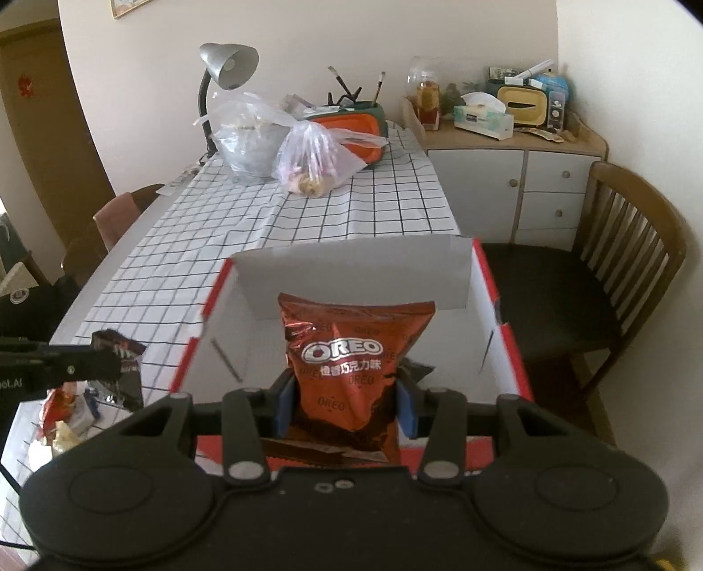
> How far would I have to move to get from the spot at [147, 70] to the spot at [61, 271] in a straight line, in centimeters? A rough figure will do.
77
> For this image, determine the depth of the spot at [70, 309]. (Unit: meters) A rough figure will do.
0.51
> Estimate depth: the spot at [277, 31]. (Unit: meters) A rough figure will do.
0.82
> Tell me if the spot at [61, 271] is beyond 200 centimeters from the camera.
No.
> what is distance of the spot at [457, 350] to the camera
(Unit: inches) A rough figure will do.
14
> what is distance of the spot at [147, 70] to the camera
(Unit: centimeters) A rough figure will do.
84
